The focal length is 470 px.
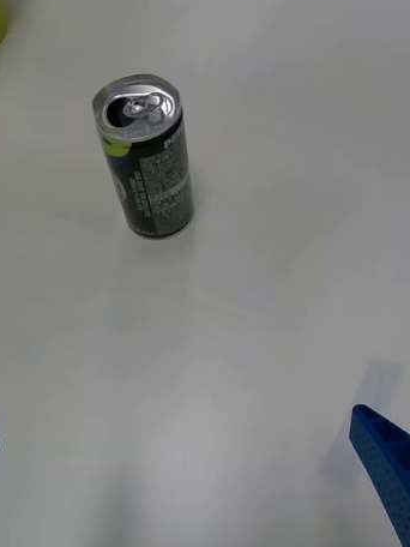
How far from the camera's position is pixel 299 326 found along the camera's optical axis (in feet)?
1.038

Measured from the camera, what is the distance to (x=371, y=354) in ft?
1.003

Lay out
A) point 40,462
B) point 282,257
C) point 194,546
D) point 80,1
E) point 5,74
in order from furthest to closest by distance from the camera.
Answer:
point 80,1 > point 5,74 > point 282,257 > point 40,462 > point 194,546

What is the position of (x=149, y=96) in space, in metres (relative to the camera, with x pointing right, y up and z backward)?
(-0.033, 0.102, -0.275)

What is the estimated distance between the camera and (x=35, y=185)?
0.383 meters

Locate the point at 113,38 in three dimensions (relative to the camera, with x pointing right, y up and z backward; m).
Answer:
(-0.090, 0.230, -0.464)

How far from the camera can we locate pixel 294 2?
472 mm

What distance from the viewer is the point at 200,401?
0.972 feet

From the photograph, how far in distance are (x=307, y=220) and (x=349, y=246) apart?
0.118 ft

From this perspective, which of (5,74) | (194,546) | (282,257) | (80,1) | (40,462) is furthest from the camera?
(80,1)

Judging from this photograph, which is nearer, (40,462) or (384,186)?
(40,462)

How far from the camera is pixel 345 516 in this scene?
263mm

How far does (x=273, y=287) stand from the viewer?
331 millimetres

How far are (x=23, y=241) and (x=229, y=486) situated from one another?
23.2 centimetres

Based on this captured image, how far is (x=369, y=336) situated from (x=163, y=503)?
0.167m

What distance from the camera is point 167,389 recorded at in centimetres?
30.1

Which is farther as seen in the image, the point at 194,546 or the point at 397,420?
the point at 397,420

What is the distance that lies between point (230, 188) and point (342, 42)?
192 mm

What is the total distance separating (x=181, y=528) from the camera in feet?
0.864

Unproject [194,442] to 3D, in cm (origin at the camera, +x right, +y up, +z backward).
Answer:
(-0.6, -10.3, -28.5)

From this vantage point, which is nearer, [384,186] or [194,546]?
[194,546]

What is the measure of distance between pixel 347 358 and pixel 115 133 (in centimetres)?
19.8

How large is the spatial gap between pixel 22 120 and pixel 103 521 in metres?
0.338
